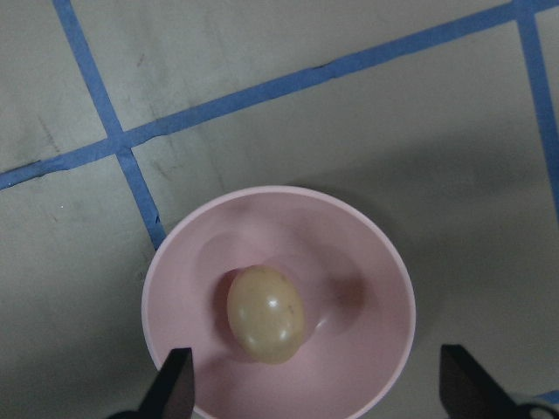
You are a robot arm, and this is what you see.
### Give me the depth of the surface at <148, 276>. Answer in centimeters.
Depth: 19.6 centimeters.

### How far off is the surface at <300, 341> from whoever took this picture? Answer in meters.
The depth is 0.223 meters.

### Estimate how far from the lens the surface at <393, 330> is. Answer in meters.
Somewhere near 0.208 meters.

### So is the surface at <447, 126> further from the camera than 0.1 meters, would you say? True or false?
True.

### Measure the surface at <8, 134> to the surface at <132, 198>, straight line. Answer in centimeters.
Looks like 8.2 centimeters.

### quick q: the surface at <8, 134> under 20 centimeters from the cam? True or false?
False.

